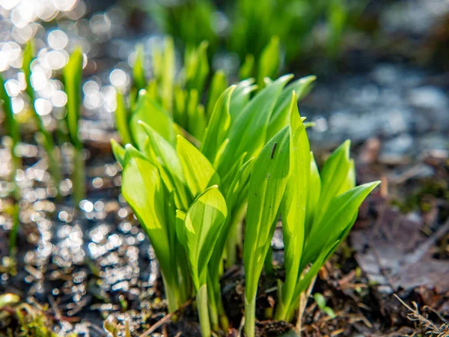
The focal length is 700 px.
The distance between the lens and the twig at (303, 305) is 37 centimetres.
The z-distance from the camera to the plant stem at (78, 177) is 49 centimetres.
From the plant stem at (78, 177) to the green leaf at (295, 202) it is 21 centimetres.
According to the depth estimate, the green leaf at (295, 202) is 32 centimetres from the camera.
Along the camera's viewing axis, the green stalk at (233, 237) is 39 centimetres out.
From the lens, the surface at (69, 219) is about 48 centimetres away.
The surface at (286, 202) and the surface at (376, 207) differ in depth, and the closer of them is the surface at (286, 202).
